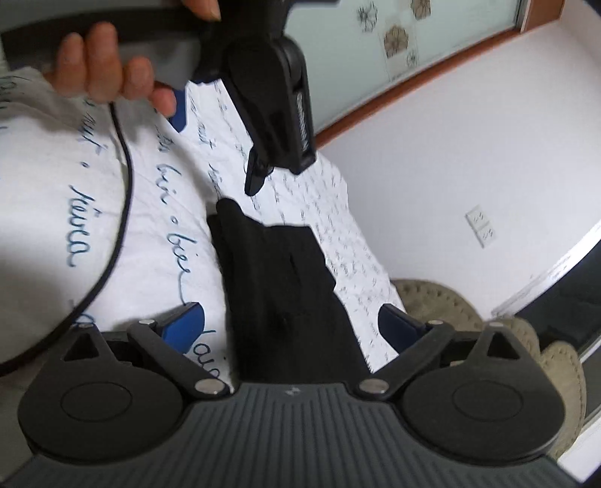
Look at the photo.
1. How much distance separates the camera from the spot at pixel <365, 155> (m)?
That's 1.278 metres.
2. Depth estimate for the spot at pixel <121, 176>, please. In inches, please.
Approximately 5.6 inches.
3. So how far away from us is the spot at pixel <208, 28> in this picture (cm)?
It's roughly 11.0 centimetres from the lens.
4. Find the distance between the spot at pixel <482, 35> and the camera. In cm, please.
Approximately 95.8 centimetres.
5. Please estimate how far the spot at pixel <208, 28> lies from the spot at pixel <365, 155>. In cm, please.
Approximately 126.7 centimetres.
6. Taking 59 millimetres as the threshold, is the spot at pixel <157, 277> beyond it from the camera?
Yes
